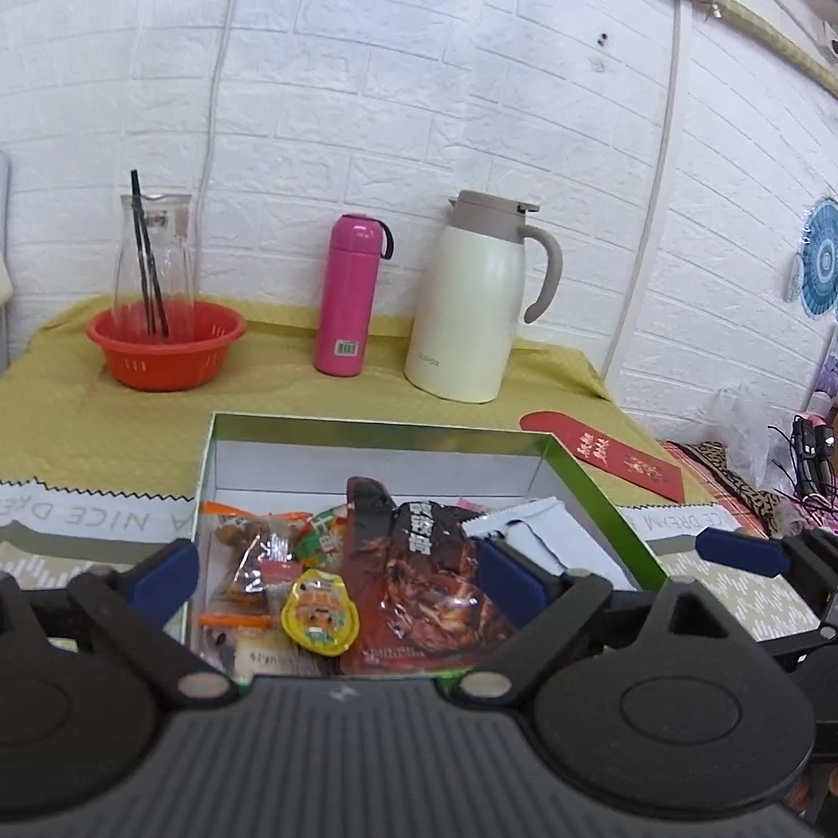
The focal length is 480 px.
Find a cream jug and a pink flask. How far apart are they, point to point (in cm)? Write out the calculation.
Cream jug: at (473, 283), depth: about 53.5 cm
Pink flask: at (355, 245), depth: about 53.1 cm
Gap in the image plane: about 14.5 cm
Depth gap = 53.5 - 53.1 = 0.4 cm
Distance = sqrt(gap in the image plane^2 + depth gap^2) = sqrt(14.5^2 + 0.4^2) = 14.5 cm
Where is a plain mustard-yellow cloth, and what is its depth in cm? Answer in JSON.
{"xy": [58, 423], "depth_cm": 40.5}
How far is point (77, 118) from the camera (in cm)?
45.1
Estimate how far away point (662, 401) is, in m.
0.80
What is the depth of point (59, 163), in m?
0.48
